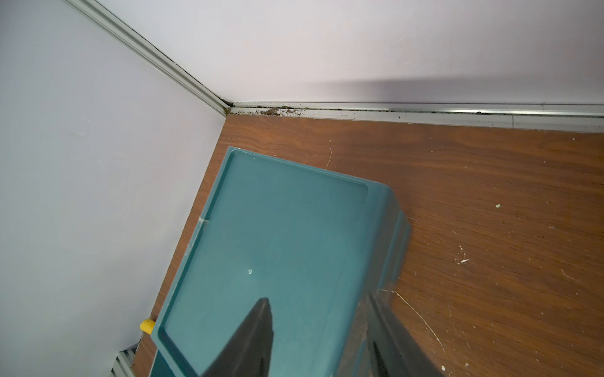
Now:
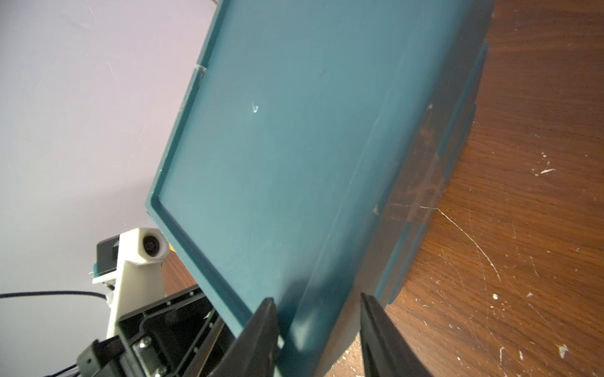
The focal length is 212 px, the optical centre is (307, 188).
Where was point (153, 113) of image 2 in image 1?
[139, 197]
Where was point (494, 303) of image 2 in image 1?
[443, 373]
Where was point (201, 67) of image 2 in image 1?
[205, 220]
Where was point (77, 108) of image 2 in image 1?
[63, 205]
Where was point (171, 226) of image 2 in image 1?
[181, 360]
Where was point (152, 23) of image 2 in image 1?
[143, 122]
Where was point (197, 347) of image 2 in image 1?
out of view
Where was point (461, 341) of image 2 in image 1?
out of view
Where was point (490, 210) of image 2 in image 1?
[431, 292]
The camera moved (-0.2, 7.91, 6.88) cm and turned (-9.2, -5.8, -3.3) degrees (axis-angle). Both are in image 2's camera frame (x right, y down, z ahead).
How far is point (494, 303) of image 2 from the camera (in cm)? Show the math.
Match in image 1: (443, 373)
Lens distortion: small, but non-square pixels can throw off triangulation
Depth ≈ 22.2 cm
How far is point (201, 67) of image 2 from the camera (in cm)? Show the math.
Match in image 1: (205, 220)
Lens distortion: small, but non-square pixels can throw off triangulation
Depth ≈ 17.0 cm
